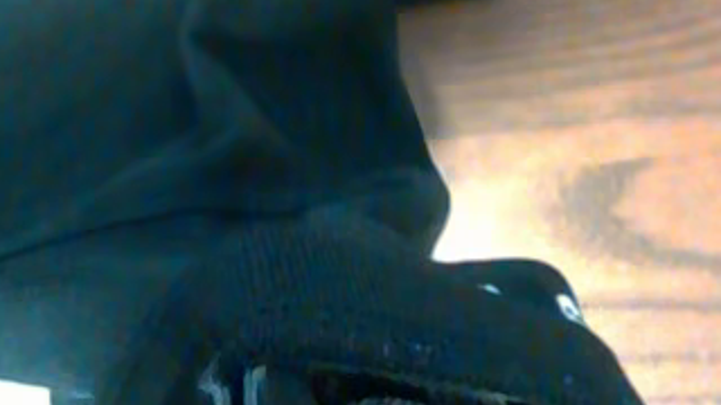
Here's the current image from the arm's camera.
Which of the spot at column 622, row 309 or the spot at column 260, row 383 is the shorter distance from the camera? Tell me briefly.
Going with the spot at column 260, row 383.
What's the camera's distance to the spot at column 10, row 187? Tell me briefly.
That's 278 mm.
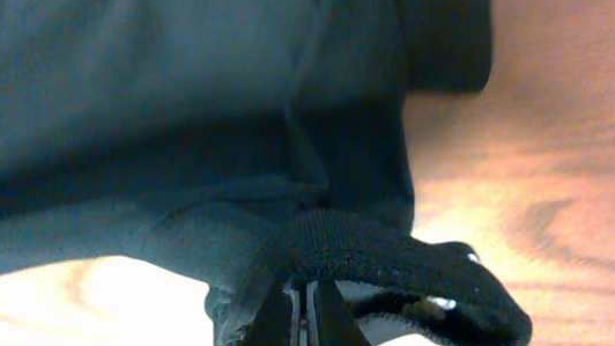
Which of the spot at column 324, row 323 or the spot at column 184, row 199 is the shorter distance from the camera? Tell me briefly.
Going with the spot at column 324, row 323.
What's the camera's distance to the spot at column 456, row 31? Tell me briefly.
That's 237 mm.
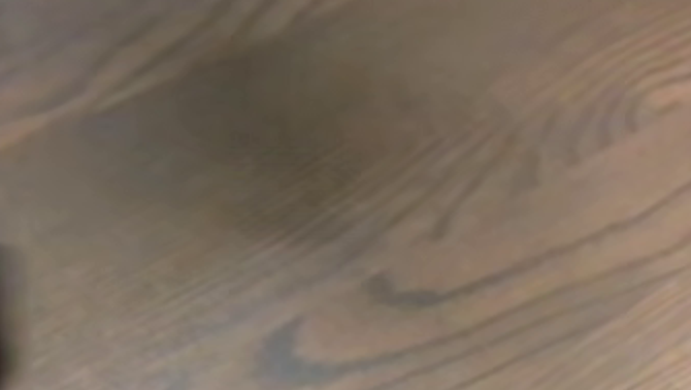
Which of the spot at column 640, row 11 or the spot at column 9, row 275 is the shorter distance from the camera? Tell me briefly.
Going with the spot at column 9, row 275.
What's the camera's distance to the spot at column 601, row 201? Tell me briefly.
That's 439 mm.
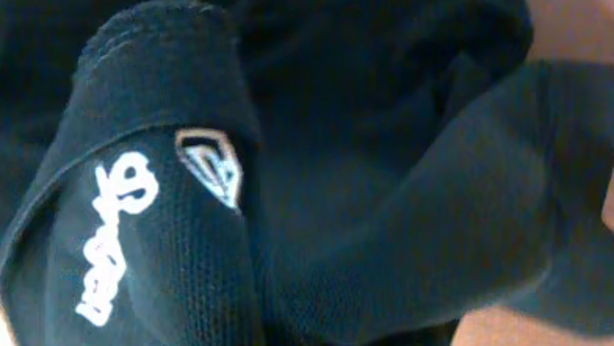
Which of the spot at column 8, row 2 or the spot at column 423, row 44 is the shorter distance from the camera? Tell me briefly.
Going with the spot at column 423, row 44.
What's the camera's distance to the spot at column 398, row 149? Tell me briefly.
That's 356 mm.
